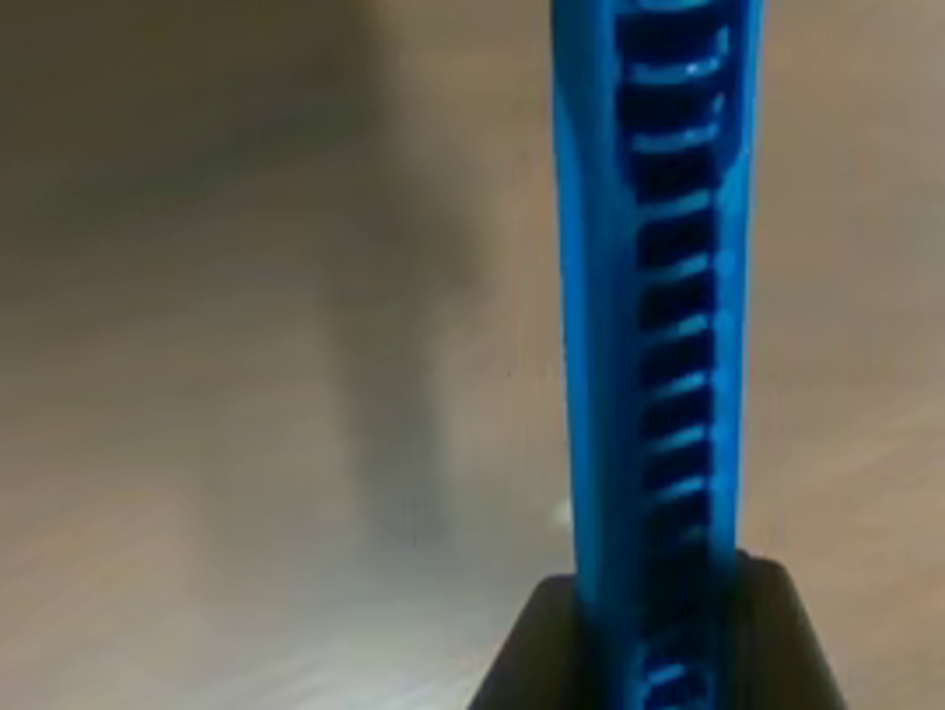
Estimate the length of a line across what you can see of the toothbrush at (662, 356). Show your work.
Real size ≈ 1.2 cm
Edges: (568, 356), (740, 356)
Size in the image = 740 − 568 = 172 px
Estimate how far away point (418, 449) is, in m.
0.15
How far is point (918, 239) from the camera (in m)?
0.13
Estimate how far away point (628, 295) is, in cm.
7.5
